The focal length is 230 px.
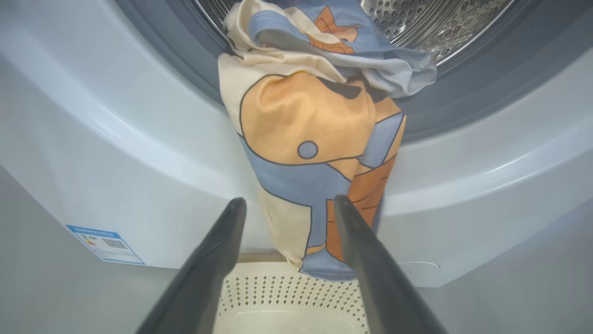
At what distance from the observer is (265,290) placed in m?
0.321

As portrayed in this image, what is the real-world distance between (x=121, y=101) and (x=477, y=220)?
0.353 m

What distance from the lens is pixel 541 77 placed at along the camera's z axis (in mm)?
149

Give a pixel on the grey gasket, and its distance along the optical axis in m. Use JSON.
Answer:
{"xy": [486, 83], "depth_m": 0.154}

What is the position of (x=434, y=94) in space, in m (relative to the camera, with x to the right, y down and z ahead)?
(0.112, -0.055, 0.181)

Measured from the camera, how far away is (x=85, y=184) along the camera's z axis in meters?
0.206

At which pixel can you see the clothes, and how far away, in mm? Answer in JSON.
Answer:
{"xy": [305, 125], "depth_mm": 127}

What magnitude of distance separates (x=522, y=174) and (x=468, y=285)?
32.8cm

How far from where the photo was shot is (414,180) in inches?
8.63

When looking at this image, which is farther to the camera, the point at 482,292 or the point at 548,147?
the point at 482,292

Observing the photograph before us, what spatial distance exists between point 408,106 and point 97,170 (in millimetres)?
273

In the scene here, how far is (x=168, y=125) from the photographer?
17.6 cm

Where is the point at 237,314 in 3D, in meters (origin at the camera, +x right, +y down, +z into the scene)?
(-0.090, 0.231, 0.333)

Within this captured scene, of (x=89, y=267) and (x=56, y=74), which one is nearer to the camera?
(x=56, y=74)

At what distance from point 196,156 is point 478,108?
231 millimetres

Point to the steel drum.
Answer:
(417,19)

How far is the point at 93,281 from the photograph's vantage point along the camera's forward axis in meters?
0.333

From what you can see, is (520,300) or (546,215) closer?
(546,215)

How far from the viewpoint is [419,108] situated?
6.96 inches

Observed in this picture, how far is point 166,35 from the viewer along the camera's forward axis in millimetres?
141
